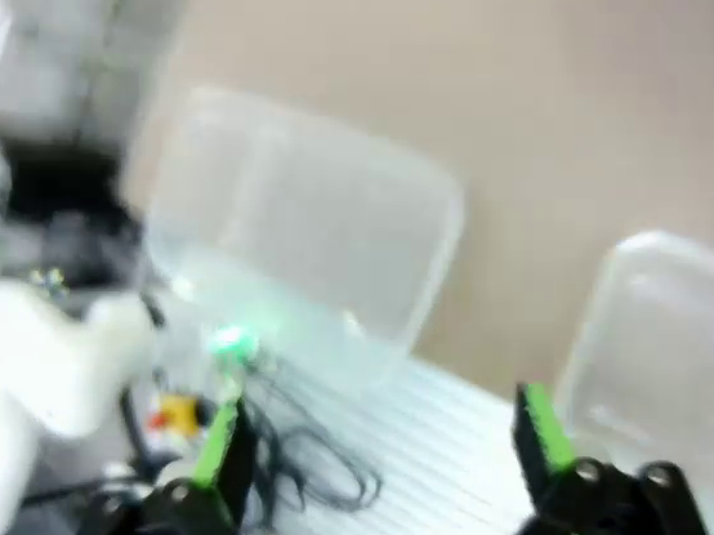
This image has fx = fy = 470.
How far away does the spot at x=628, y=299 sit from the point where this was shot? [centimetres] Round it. 38
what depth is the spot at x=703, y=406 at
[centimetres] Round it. 34
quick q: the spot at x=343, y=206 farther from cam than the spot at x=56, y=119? no
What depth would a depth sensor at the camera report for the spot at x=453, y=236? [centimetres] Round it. 46
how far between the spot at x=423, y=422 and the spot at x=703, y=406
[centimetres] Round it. 38
